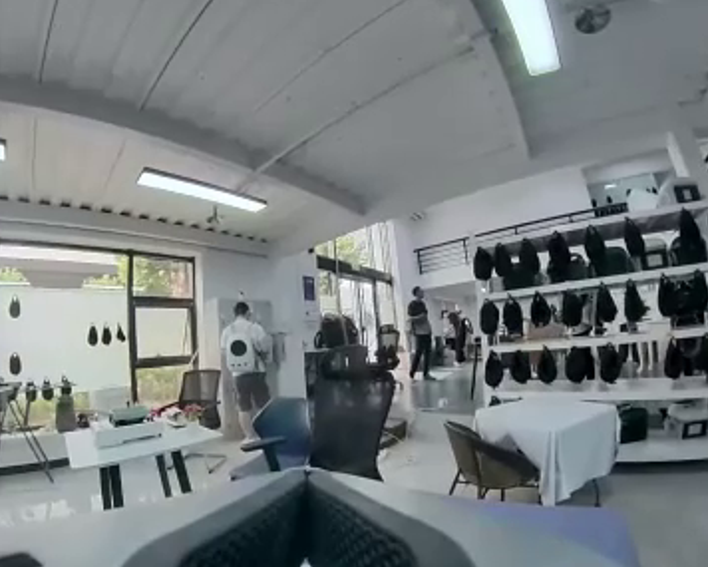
I'd like the distance from the camera to the surface at (108, 86).
a. 3 feet
b. 5 feet
c. 7 feet
=> b.
nearer the camera? the surface at (448, 164) or the surface at (567, 229)
a. the surface at (567, 229)
b. the surface at (448, 164)
=> a.
If I drew a straight line from the surface at (203, 174) to the surface at (76, 211), how long would it be?
a. 6 feet
b. 10 feet
=> a.
Is distance camera to the surface at (76, 211) smaller than 7 feet?
a. No
b. Yes
=> a.
The surface at (374, 388) is less than 3 feet from camera, true?
a. Yes
b. No
=> b.
From where this photo was taken, how far away is the surface at (48, 452)?
a. 6 feet
b. 12 feet
c. 3 feet
d. 2 feet
=> a.
Find the distance between the surface at (203, 174) and the camera.
a. 9 feet
b. 17 feet
=> a.
